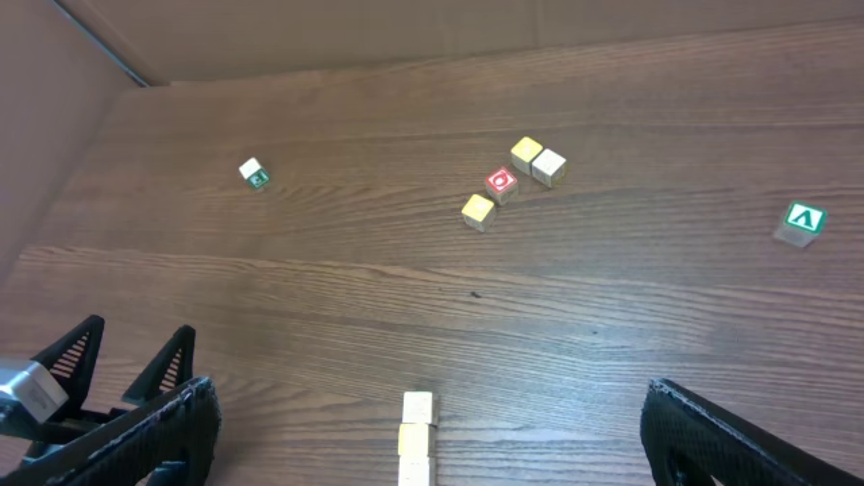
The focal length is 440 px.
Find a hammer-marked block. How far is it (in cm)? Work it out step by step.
Pixel: (527, 149)
Endpoints: (518, 168), (532, 139)
Size in the image = √((532 - 518)² + (168 - 139)²) = 32 px
True size ≈ 4.0 cm
Distance = focal length × true size / size in the image = 440 × 4.0 / 32 = 55.0 cm
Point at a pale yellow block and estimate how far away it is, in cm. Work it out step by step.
Pixel: (415, 432)
Endpoints: (398, 440), (434, 440)
Size in the image = 434 - 398 = 36 px
True size ≈ 3.5 cm
Distance = focal length × true size / size in the image = 440 × 3.5 / 36 = 42.8 cm
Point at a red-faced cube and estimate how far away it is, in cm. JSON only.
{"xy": [502, 184], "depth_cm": 53.8}
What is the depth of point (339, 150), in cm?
67.8
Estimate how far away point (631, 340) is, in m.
0.447
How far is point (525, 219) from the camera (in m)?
0.539
